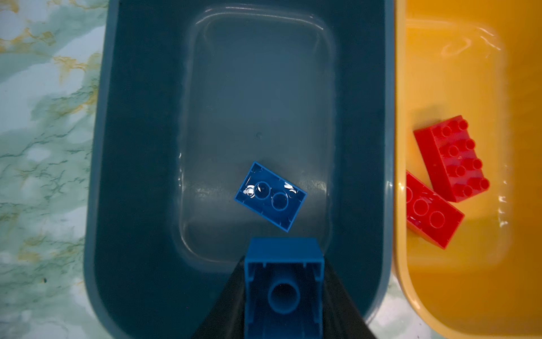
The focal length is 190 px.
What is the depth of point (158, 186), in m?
0.14
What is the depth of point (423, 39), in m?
0.18
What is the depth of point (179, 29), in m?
0.16
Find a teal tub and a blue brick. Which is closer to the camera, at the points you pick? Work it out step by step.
Teal tub: pixel (132, 176), depth ≈ 12.0 cm
Blue brick: pixel (283, 252), depth ≈ 8.0 cm
Comparison: 8.0 < 12.0
Closer to the camera: blue brick
